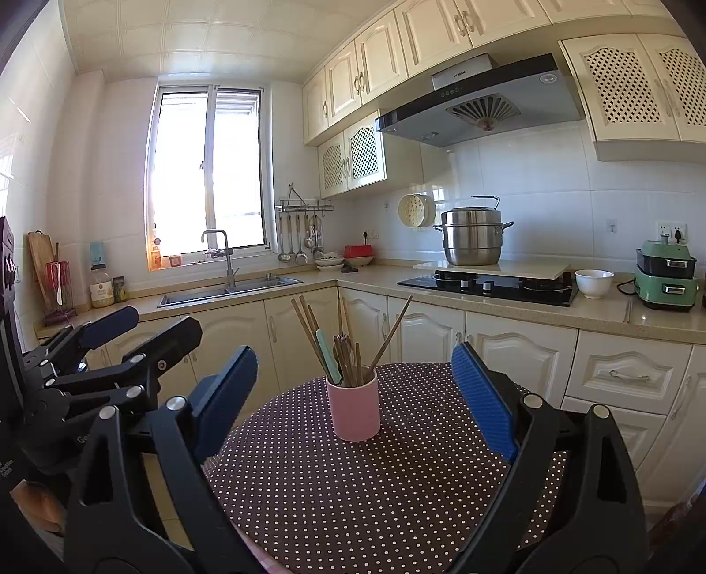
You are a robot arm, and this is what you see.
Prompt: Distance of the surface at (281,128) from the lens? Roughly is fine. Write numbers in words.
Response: one hundred eighty-four centimetres

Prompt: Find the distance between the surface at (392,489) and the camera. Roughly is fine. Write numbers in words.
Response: twenty-seven centimetres

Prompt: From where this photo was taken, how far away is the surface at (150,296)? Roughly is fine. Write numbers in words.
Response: one hundred thirty-three centimetres

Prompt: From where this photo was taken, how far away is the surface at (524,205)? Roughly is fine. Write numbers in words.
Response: one hundred thirteen centimetres

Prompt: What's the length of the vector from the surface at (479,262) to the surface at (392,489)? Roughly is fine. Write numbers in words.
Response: ninety-eight centimetres

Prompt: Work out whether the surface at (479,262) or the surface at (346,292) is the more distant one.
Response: the surface at (346,292)

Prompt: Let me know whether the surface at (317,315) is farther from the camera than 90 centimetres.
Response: yes

